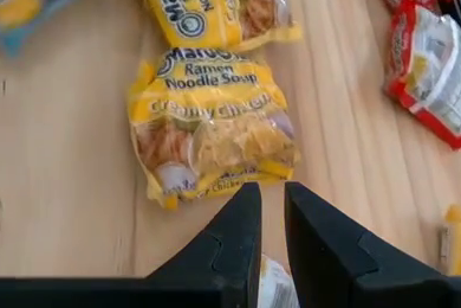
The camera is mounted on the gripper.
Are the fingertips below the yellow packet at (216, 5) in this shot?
yes
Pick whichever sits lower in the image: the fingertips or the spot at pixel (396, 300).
the spot at pixel (396, 300)
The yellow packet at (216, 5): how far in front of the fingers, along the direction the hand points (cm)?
approximately 21.5 cm
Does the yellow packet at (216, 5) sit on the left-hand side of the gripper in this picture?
yes
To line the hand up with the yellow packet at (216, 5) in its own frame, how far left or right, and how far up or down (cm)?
left: 2.9 cm / up: 4.3 cm
